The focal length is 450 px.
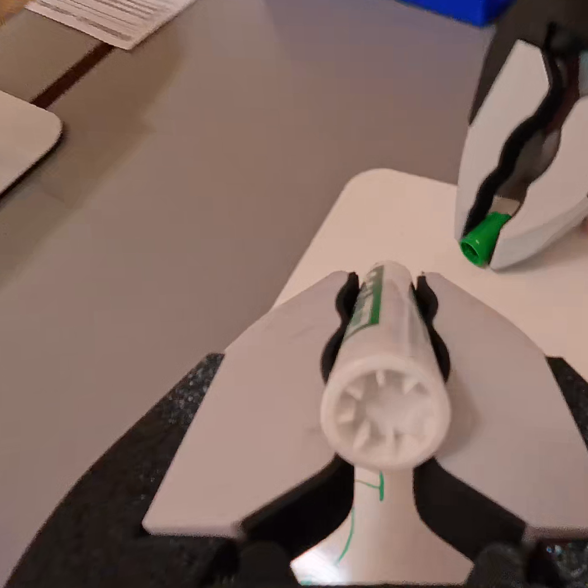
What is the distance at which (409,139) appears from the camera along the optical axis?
0.280m

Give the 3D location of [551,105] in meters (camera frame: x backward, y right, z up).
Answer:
(-0.184, 0.115, 0.084)

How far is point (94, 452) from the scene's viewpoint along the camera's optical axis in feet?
0.784

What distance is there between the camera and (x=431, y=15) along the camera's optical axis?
33.6cm

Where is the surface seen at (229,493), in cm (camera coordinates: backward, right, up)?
(-6.9, -0.9, -3.0)

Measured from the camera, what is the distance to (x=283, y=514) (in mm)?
66

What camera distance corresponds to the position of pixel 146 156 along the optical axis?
0.343 m

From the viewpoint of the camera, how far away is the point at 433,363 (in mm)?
64

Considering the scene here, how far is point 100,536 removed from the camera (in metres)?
0.066

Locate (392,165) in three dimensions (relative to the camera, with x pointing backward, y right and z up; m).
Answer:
(-0.274, 0.064, 0.079)

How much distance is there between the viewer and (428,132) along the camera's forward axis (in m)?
0.279

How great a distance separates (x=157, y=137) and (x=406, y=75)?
18.0cm

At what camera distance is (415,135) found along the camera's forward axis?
0.281 m

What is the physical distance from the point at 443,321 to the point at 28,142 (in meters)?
0.376
